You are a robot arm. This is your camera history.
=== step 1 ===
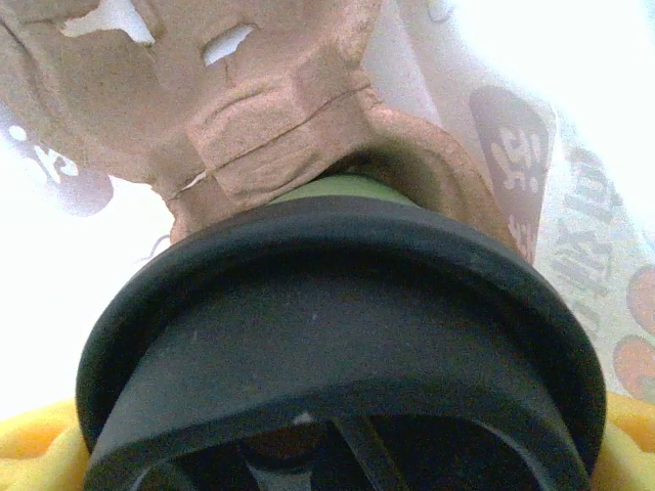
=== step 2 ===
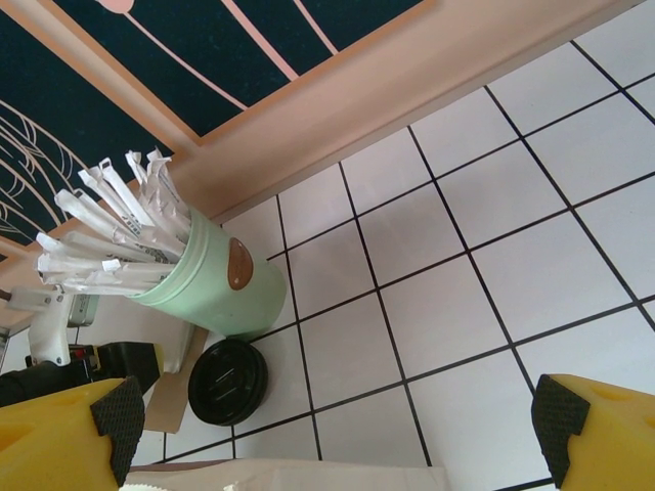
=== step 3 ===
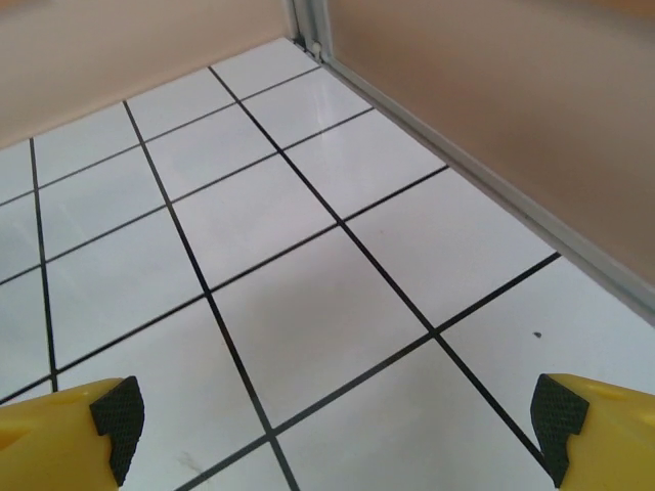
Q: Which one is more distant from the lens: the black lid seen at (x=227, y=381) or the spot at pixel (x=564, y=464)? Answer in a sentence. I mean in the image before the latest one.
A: Of the pair the black lid seen at (x=227, y=381) and the spot at pixel (x=564, y=464), the one farther out is the black lid seen at (x=227, y=381).
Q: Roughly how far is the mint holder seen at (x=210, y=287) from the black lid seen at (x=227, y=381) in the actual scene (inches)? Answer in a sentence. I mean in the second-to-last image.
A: The straight-line distance between the mint holder seen at (x=210, y=287) and the black lid seen at (x=227, y=381) is 4.9 inches.
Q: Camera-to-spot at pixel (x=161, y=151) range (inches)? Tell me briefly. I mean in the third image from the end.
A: The depth of the spot at pixel (x=161, y=151) is 6.0 inches.
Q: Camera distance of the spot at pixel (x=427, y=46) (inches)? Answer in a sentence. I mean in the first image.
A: The spot at pixel (x=427, y=46) is at a depth of 5.4 inches.
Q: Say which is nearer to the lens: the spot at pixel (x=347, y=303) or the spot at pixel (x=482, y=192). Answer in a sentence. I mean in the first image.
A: Measured from the camera, the closer of the spot at pixel (x=347, y=303) and the spot at pixel (x=482, y=192) is the spot at pixel (x=347, y=303).
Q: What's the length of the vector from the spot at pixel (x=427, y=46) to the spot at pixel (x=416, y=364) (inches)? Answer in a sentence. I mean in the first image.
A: The distance from the spot at pixel (x=427, y=46) to the spot at pixel (x=416, y=364) is 4.9 inches.
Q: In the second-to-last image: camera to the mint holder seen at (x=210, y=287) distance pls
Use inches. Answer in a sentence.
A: Looking through the camera, the mint holder seen at (x=210, y=287) is about 15.3 inches away.
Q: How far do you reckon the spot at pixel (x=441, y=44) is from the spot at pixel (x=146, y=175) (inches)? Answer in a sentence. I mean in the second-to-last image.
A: The real-world distance between the spot at pixel (x=441, y=44) and the spot at pixel (x=146, y=175) is approximately 14.3 inches.
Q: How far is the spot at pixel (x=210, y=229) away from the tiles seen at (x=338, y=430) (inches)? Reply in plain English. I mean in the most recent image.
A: Straight-line distance, the spot at pixel (x=210, y=229) to the tiles seen at (x=338, y=430): 6.6 inches.
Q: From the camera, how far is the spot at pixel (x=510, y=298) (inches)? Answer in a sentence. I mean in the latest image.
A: The spot at pixel (x=510, y=298) appears at a camera distance of 8.9 inches.
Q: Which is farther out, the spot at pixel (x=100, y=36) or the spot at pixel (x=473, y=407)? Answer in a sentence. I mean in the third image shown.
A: Between the spot at pixel (x=100, y=36) and the spot at pixel (x=473, y=407), the one lying at greater depth is the spot at pixel (x=100, y=36).
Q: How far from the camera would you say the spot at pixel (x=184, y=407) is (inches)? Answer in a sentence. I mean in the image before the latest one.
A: From where the picture was taken, the spot at pixel (x=184, y=407) is about 18.7 inches away.
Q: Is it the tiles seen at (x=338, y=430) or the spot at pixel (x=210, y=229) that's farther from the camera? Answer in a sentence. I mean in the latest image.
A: Of the tiles seen at (x=338, y=430) and the spot at pixel (x=210, y=229), the more remote from the camera is the spot at pixel (x=210, y=229).
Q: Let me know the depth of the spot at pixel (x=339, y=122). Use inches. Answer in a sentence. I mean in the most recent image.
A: Seen from the camera, the spot at pixel (x=339, y=122) lies at a depth of 13.9 inches.
